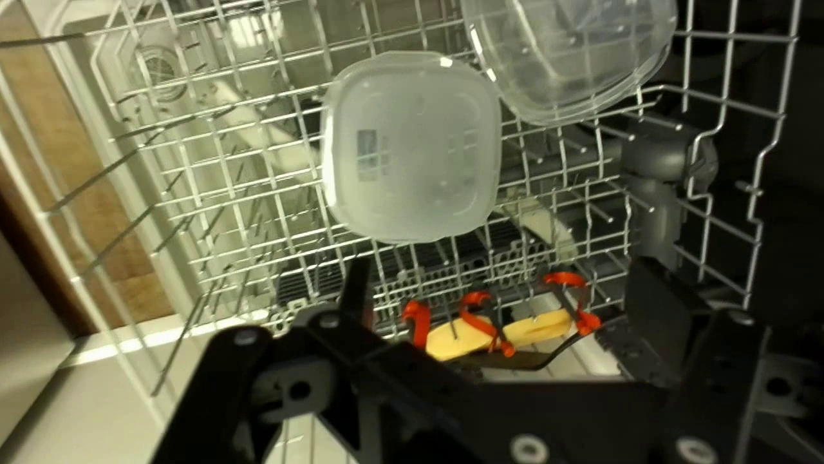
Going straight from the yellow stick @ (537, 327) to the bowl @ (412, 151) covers 0.30 m.
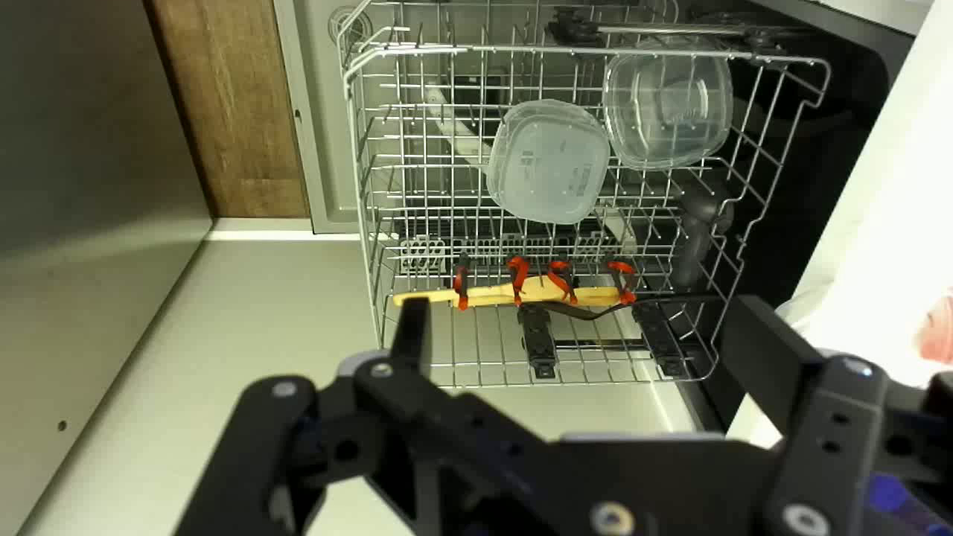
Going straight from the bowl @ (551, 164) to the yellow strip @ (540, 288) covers 0.27 m.
